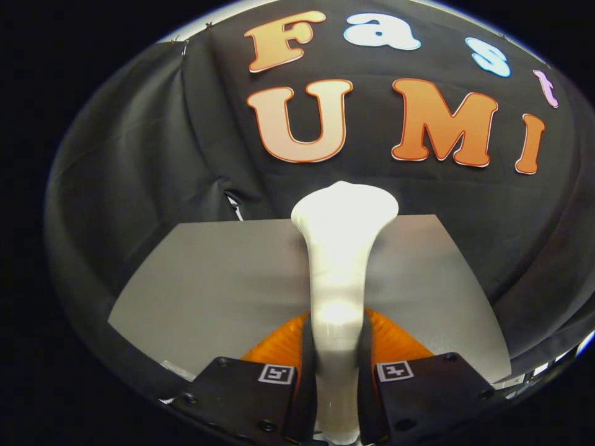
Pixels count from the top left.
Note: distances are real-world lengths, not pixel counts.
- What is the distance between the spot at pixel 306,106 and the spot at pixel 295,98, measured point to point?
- 54 mm
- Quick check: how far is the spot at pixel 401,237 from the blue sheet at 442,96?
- can't see any blue sheet
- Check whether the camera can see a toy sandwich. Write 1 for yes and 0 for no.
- 0
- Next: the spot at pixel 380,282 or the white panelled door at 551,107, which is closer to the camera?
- no white panelled door in view
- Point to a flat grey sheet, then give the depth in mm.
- 214,290, 222 mm
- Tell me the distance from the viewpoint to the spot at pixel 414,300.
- 160 mm
